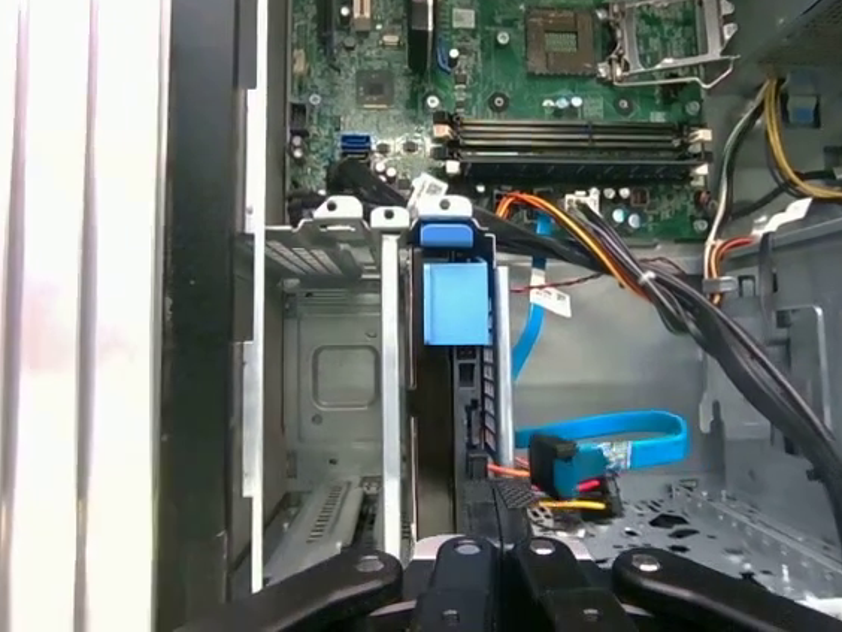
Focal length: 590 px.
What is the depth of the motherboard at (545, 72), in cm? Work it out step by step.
True span: about 23.3 cm
Endpoints: (293, 64), (700, 78)
Span in the image = sqrt((700 - 293)^2 + (78 - 64)^2) = 407 px
Depth = focal length * true span / span in the image = 590 * 23.3 / 407 = 33.8 cm
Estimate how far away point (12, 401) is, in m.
0.32
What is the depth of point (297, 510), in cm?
28.7
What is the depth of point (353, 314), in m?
0.34
